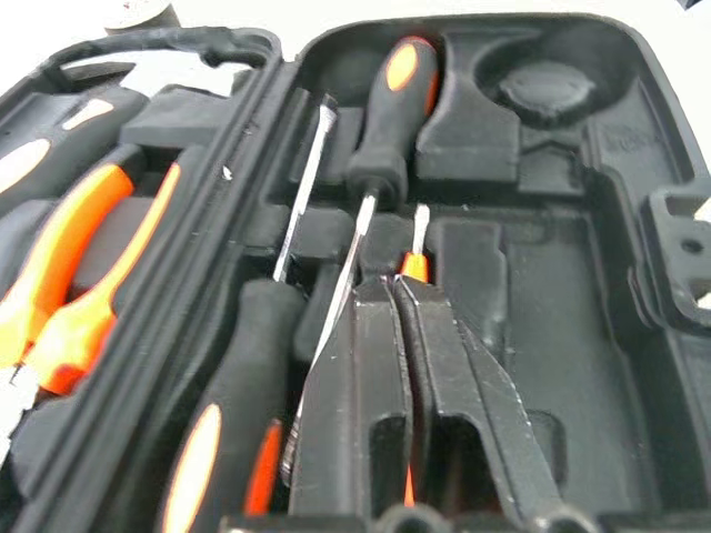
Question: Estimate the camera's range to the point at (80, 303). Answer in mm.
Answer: 130 mm.

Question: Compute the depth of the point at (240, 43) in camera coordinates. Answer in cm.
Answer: 21.1 cm.

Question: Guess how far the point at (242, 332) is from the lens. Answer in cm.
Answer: 12.1 cm.

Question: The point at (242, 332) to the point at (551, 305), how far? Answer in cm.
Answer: 9.0 cm.

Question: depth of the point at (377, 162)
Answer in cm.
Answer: 14.8 cm.

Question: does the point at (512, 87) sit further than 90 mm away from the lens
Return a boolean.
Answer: True

